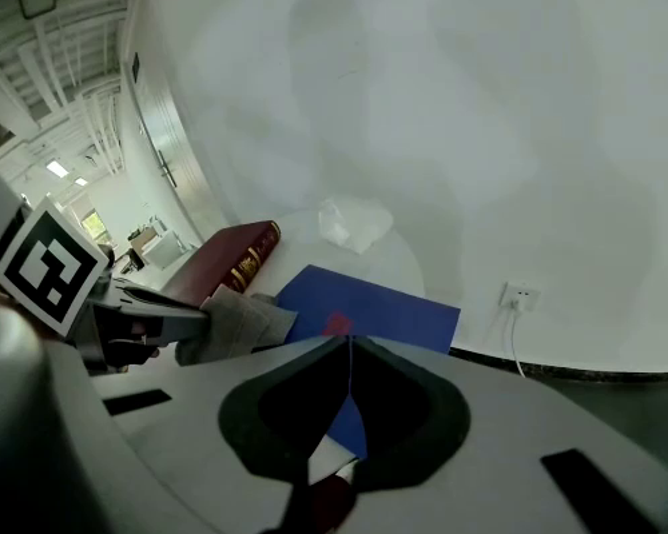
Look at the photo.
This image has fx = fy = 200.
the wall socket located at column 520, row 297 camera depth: 14.3 inches
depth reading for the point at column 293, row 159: 19.7 inches
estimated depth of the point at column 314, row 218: 16.4 inches
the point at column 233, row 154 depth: 25.8 inches
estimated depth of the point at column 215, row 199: 40.1 inches
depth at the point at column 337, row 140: 15.3 inches
